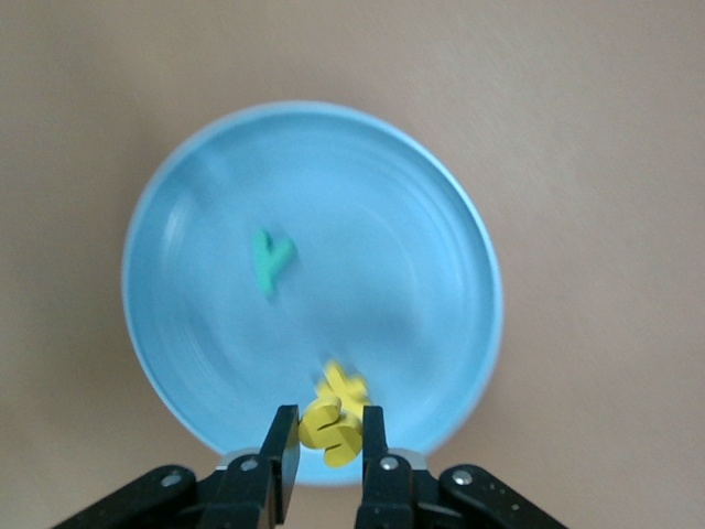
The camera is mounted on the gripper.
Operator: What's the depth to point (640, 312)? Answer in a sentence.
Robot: The depth of point (640, 312) is 21.7 cm.
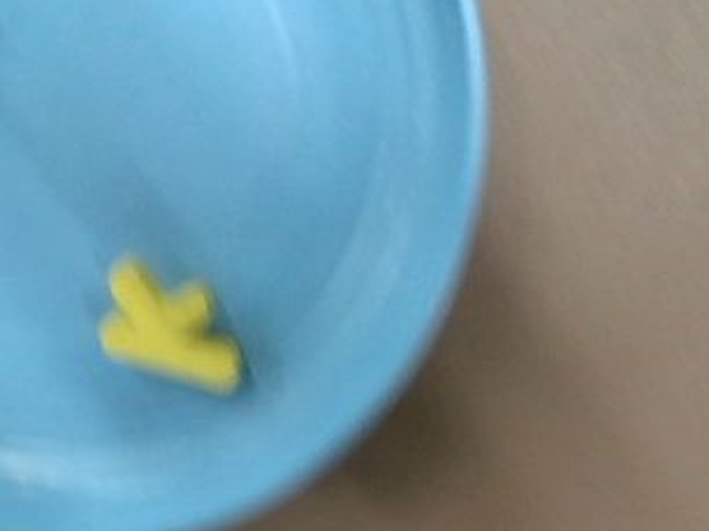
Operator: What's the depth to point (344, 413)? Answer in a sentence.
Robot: The depth of point (344, 413) is 19.3 cm.
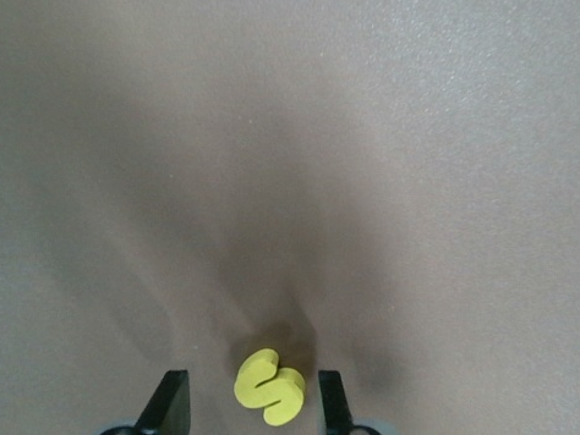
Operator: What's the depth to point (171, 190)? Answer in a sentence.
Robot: The depth of point (171, 190) is 15.5 cm.
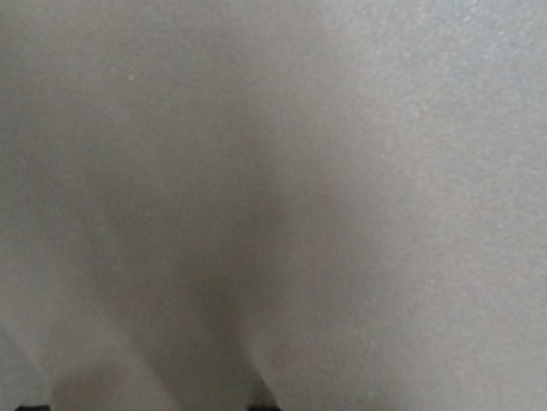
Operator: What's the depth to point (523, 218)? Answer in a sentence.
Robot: The depth of point (523, 218) is 14.8 cm.
